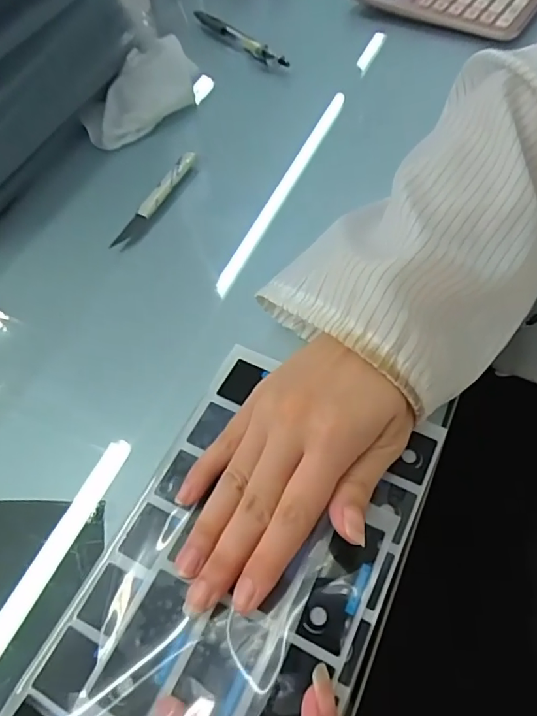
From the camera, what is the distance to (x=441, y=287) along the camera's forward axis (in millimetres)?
263

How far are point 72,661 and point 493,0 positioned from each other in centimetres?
60.9

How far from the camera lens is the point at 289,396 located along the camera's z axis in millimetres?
258

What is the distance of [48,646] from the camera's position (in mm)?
243

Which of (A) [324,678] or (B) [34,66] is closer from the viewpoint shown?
(A) [324,678]

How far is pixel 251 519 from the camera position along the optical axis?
23.9cm

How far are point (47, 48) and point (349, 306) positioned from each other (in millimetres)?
347

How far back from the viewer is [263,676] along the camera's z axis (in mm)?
230

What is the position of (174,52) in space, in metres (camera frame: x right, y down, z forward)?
(-0.086, -0.280, 0.478)

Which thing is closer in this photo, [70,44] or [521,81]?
[521,81]

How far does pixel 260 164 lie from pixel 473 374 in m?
0.970

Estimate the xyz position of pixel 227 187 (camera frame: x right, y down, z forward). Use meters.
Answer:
(-0.096, -0.394, 1.207)

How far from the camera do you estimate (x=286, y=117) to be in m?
0.973

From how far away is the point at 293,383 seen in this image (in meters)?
0.265

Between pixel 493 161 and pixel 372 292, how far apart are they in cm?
10.9

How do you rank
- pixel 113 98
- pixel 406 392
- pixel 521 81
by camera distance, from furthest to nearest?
pixel 113 98
pixel 521 81
pixel 406 392

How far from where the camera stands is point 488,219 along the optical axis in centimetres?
27.6

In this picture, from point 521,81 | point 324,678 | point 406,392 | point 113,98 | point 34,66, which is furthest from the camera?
point 113,98

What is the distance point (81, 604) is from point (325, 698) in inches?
4.78

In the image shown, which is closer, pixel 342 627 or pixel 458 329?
pixel 342 627

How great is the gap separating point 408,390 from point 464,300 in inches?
2.39

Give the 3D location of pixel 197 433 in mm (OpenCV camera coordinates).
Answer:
(-40, 43, 295)

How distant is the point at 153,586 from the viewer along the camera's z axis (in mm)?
253
